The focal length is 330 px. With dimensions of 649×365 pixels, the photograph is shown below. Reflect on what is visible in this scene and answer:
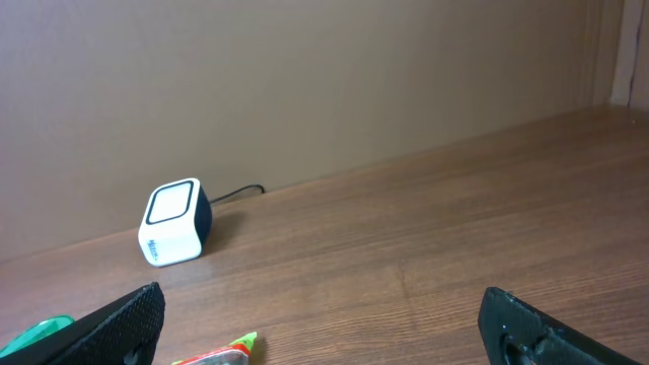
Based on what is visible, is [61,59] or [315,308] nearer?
[315,308]

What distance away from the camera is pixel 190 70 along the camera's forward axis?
0.541m

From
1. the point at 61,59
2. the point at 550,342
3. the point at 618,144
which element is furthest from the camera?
the point at 61,59

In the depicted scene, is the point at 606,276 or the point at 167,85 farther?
the point at 167,85

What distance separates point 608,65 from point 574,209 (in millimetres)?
373

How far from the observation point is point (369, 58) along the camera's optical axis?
54.6cm

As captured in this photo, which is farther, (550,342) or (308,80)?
(308,80)

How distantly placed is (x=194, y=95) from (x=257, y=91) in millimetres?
108

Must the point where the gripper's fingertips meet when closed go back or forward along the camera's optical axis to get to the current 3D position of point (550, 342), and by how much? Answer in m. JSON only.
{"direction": "back", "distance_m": 0.028}

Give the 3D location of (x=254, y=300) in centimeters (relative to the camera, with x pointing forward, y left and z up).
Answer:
(37.8, 7.8, -13.8)

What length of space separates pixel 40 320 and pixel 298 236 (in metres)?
0.381

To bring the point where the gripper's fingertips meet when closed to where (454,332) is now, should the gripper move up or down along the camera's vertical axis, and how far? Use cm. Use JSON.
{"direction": "down", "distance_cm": 9.3}

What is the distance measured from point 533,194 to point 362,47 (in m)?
0.335

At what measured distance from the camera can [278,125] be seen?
0.588 metres

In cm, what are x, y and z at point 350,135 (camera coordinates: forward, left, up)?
(60.2, -5.3, 8.4)

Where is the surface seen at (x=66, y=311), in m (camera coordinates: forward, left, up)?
(0.459, 0.360, -0.184)

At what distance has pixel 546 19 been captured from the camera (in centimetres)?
53.3

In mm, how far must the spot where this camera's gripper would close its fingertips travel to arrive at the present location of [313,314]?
262

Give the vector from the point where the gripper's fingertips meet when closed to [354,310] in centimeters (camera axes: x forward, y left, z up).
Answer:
(23.2, -3.3, -9.4)

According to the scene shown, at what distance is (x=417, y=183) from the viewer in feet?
1.702

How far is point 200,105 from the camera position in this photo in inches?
22.31

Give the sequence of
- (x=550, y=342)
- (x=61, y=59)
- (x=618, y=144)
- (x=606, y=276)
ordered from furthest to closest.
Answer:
1. (x=61, y=59)
2. (x=618, y=144)
3. (x=606, y=276)
4. (x=550, y=342)

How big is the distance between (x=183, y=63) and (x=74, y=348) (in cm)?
55.5

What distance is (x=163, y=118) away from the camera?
0.573 metres

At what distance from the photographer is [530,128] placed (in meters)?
0.584

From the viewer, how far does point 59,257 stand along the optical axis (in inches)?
24.81

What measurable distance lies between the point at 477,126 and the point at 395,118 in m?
0.155
